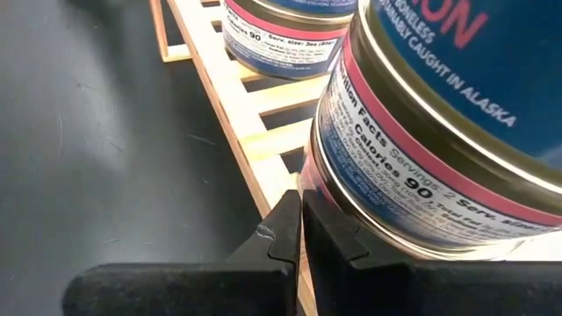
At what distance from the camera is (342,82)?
0.247ft

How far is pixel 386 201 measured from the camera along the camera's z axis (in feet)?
0.255

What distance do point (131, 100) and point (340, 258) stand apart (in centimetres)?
35.5

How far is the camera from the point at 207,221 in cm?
28.6

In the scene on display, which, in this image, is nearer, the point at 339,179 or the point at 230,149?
the point at 339,179

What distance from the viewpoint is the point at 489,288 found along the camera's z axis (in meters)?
0.035

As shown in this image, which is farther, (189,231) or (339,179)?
(189,231)

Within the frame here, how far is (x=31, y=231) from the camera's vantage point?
0.251 meters

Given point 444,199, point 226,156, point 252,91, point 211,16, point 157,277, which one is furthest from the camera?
point 226,156

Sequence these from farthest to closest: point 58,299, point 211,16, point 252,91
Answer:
point 58,299 → point 211,16 → point 252,91

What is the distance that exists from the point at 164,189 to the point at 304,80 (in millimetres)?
200

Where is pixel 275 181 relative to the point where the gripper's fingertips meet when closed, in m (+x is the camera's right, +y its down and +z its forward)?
(-0.013, -0.007, 0.024)

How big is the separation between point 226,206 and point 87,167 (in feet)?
0.488

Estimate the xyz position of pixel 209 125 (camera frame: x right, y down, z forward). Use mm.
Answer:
(-86, -40, 349)

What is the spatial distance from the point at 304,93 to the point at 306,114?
12mm

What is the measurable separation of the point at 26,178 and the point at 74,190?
0.046 meters

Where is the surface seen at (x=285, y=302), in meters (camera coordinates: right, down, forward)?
(0.001, 0.018, 0.036)

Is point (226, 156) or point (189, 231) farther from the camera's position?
point (226, 156)

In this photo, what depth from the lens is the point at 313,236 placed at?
0.281 ft

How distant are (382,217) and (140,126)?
12.43 inches

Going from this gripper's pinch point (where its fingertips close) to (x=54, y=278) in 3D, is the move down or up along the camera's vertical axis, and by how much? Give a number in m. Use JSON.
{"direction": "down", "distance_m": 0.083}

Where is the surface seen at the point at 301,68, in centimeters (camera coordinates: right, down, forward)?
(1.2, -5.0, 16.0)

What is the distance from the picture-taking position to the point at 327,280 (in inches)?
2.95

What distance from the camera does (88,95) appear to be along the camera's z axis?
337mm

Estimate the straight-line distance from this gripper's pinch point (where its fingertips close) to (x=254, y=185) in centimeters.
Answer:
3.7

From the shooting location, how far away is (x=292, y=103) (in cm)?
16.1

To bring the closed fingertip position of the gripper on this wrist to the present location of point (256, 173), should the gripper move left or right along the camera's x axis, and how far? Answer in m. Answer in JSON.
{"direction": "left", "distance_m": 0.021}
